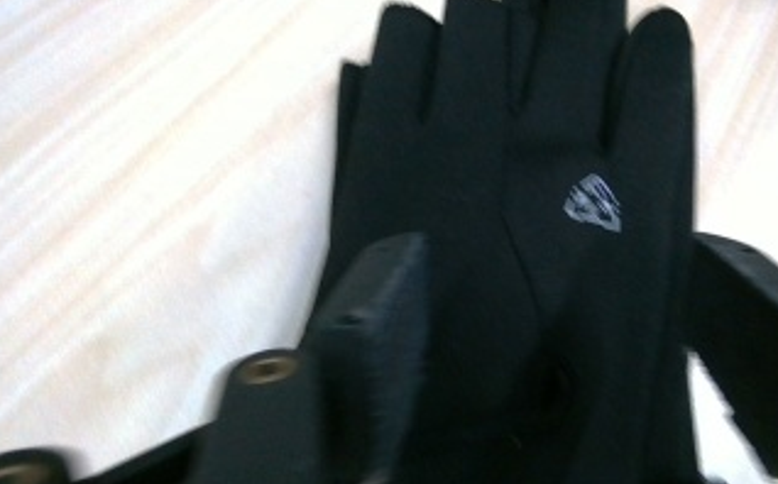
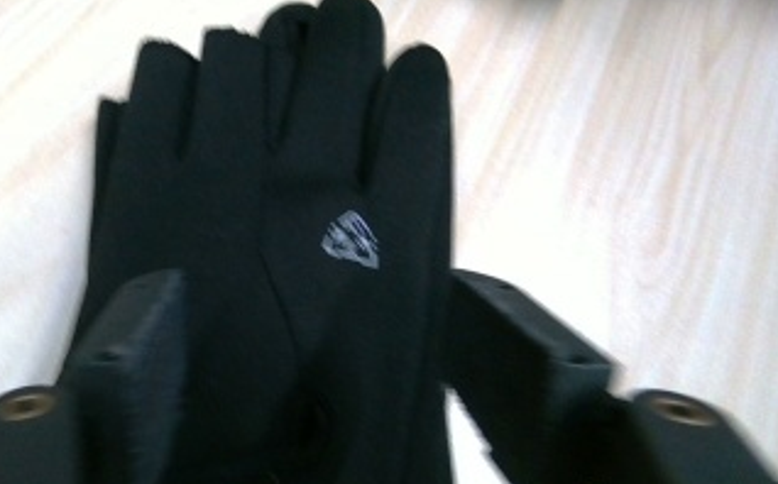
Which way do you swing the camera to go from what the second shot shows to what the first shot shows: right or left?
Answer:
Left
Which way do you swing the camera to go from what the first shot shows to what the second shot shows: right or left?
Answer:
Right
